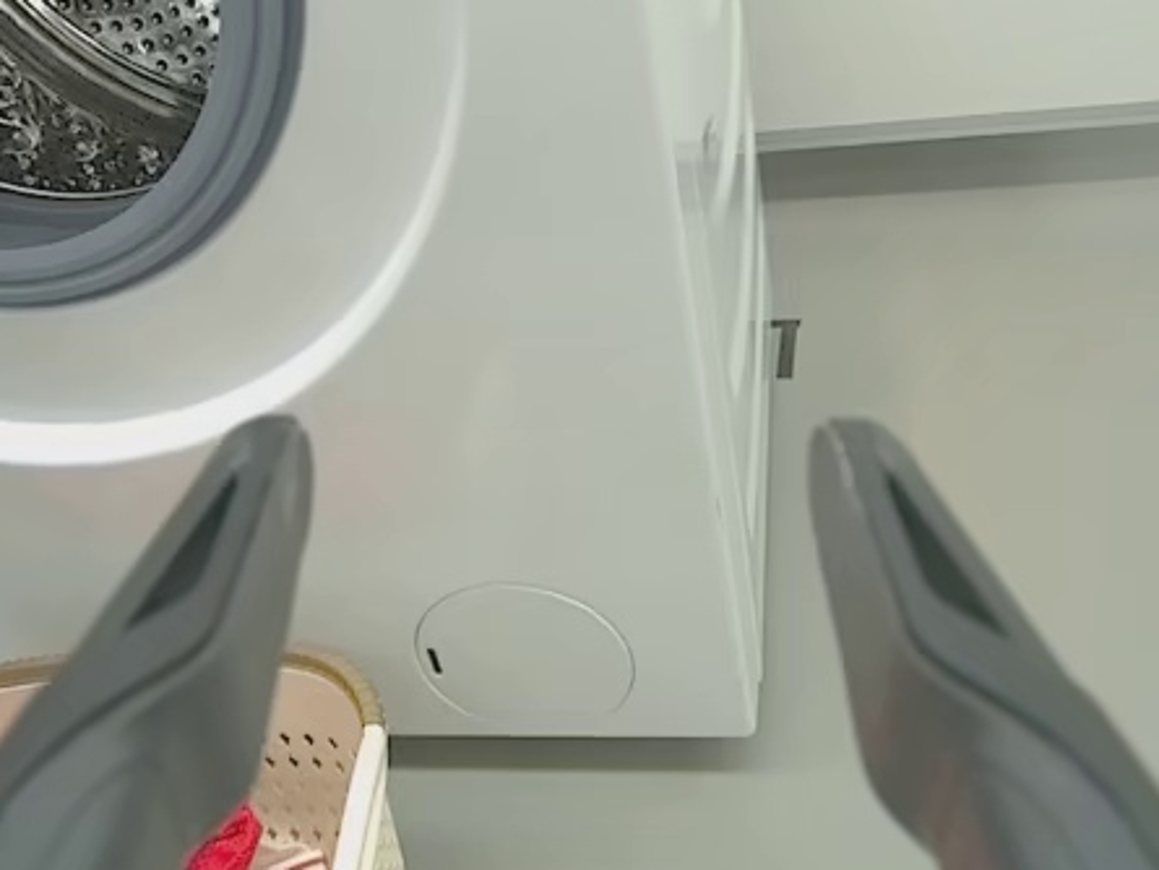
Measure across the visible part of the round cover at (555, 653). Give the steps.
Actual size ≈ 9.5 cm
Edge pixels: (423, 653), (631, 653)
Apparent size = 631 - 423 = 208 px
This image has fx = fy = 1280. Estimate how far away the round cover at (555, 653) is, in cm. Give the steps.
Depth = focal length · actual size / apparent size = 1280 · 9.5 / 208 = 58.5 cm
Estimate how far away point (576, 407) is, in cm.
49.1
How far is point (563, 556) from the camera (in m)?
0.534
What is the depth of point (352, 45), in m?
0.442
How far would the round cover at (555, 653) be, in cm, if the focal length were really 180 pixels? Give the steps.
Depth = focal length · actual size / apparent size = 180 · 9.5 / 208 = 8.2 cm
